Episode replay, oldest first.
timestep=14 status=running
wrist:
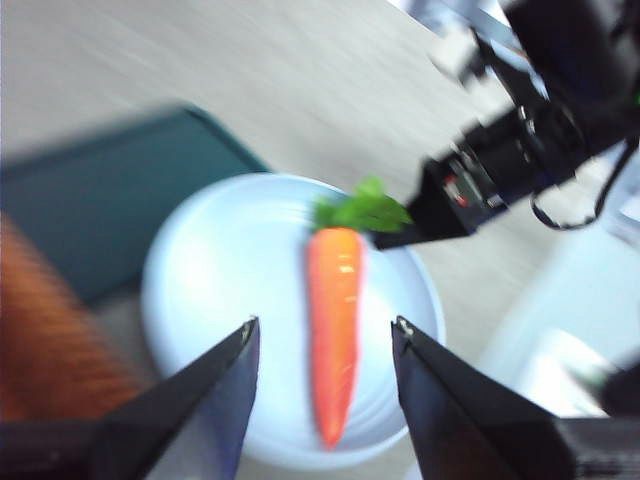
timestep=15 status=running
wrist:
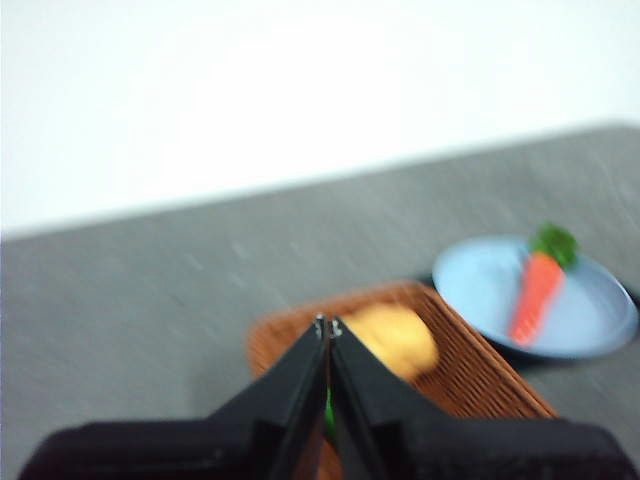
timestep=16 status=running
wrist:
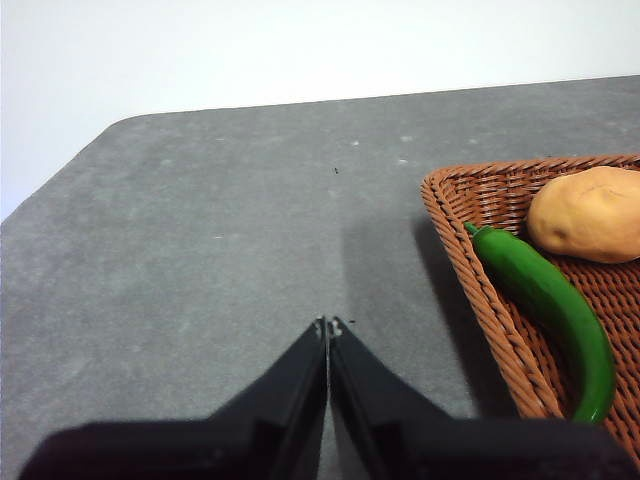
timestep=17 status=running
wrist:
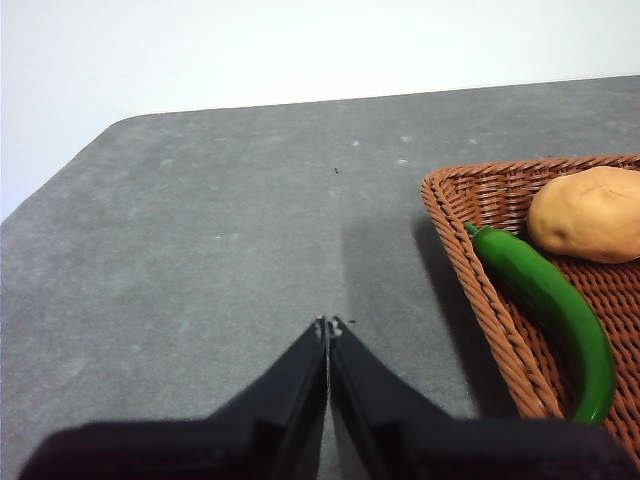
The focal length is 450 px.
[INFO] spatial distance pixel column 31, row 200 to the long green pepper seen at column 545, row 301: 511 millimeters
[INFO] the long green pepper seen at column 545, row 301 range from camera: 246 millimeters
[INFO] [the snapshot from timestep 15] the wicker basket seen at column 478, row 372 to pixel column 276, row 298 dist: 245 millimeters
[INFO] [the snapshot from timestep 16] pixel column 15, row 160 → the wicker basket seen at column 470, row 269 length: 775 millimeters
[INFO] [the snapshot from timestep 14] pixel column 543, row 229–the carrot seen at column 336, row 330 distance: 410 millimeters
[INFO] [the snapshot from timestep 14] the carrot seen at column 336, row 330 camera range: 297 millimeters
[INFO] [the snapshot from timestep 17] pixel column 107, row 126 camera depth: 738 millimeters
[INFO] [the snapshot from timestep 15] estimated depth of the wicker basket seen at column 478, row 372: 375 millimeters
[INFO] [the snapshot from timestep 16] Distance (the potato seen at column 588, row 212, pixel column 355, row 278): 159 millimeters
